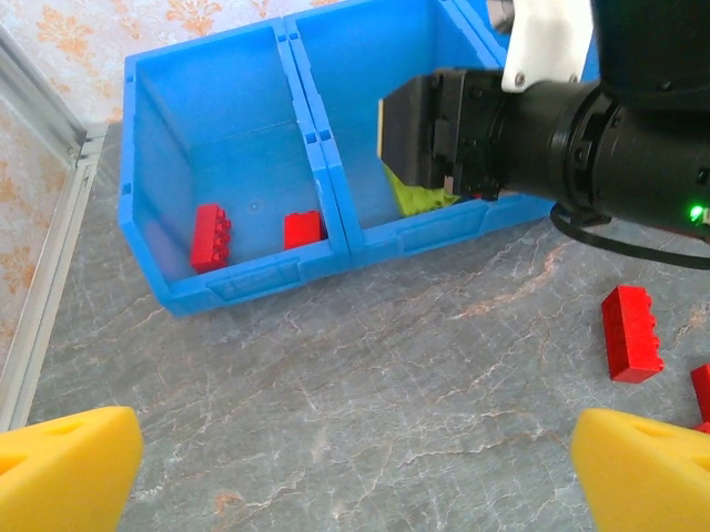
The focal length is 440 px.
Query: I'm trying to tell which is farther from the camera, the surface at <210, 429> or the surface at <263, 53>.
Result: That would be the surface at <263, 53>.
Query: What's the camera's distance to the surface at <624, 472>?
Result: The depth is 0.078 meters.
Query: How far does the surface at <304, 405> lie from the point of view of this shot?
Result: 0.336 meters.
Query: Which object, the surface at <668, 214> or the surface at <387, 233>, has more distance to the camera?
Result: That would be the surface at <387, 233>.
Query: Is the surface at <273, 285> more distant from the camera than 0.24 meters? Return a boolean.
Result: True
